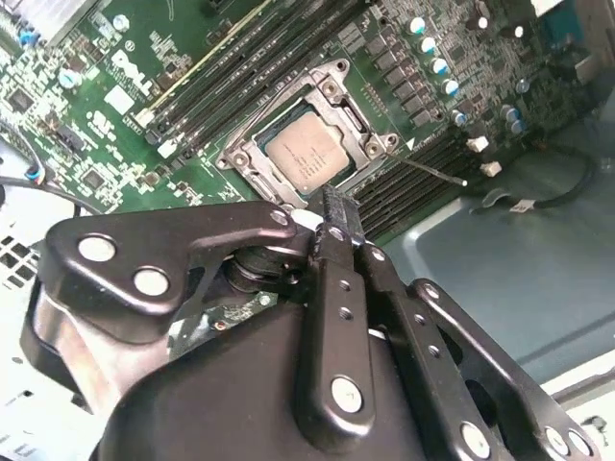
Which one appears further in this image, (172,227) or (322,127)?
(322,127)

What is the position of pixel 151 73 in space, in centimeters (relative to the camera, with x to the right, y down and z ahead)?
(-9.1, -9.2, 22.3)

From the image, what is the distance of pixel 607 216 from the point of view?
0.186 metres

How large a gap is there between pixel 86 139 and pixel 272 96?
0.122 meters

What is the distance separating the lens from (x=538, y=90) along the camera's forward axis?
236mm

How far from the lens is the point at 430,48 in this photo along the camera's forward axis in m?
0.215

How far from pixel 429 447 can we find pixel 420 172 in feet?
0.703

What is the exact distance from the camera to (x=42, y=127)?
23.5 cm

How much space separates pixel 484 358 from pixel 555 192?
16.1cm

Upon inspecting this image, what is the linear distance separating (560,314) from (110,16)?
27.4 cm

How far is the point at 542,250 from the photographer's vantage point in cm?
19.9

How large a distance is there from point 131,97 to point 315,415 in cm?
22.9

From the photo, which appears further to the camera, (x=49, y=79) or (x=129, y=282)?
(x=49, y=79)

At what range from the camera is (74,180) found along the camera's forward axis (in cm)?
25.2

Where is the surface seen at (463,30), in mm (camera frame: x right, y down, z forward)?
(92, -115, 219)

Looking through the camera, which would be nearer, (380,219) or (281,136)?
(281,136)

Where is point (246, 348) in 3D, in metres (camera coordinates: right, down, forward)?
(-0.011, 0.022, 0.070)

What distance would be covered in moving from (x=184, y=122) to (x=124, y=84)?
0.041 metres

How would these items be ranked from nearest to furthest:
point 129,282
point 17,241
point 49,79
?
point 129,282 → point 49,79 → point 17,241

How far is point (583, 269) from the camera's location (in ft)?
0.577

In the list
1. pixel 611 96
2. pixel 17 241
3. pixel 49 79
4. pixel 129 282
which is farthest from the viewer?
pixel 17 241

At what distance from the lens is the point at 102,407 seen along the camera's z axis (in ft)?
0.207

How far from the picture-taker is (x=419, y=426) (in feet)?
0.231
